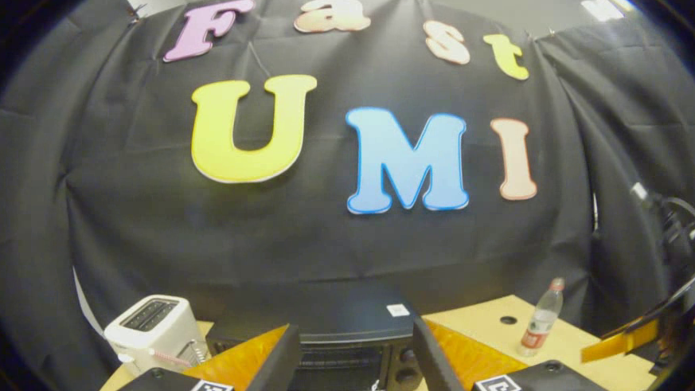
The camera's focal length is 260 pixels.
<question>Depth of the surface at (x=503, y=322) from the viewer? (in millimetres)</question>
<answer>The depth is 543 mm.</answer>
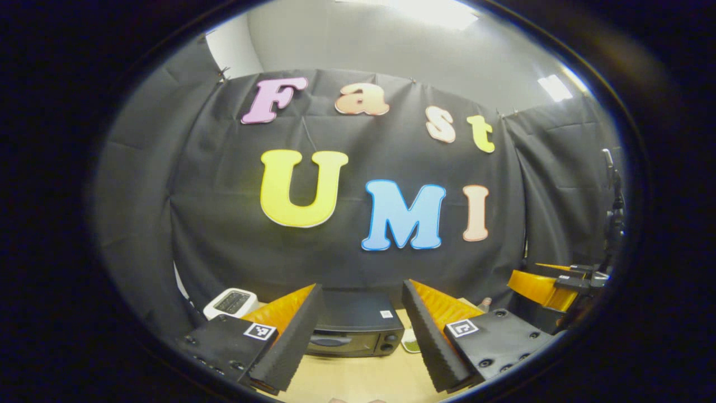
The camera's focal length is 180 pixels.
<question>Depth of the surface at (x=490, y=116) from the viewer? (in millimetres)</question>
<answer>The depth is 831 mm.</answer>
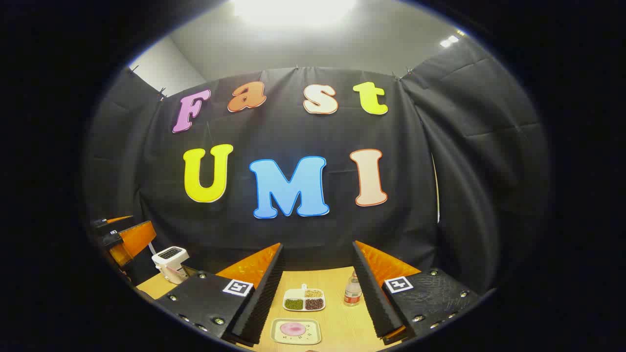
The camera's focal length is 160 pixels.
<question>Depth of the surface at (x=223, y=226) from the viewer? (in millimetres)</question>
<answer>The depth is 631 mm.</answer>
